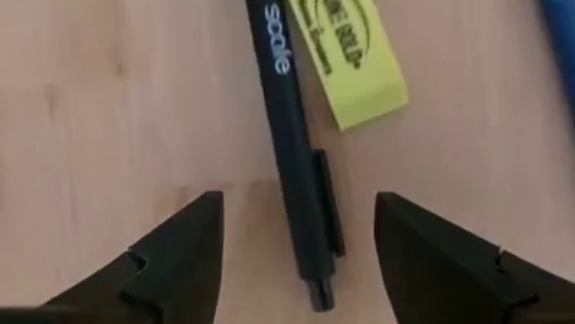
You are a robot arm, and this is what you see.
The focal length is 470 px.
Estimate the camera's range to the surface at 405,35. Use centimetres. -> Looks like 12.3 centimetres.
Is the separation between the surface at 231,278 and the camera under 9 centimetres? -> no
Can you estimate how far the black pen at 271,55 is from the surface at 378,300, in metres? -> About 0.070 metres, straight-line.
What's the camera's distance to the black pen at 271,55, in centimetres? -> 11.6 centimetres or so.
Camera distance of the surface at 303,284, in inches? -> 5.1 inches, roughly.
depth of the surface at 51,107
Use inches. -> It's roughly 5.2 inches from the lens.
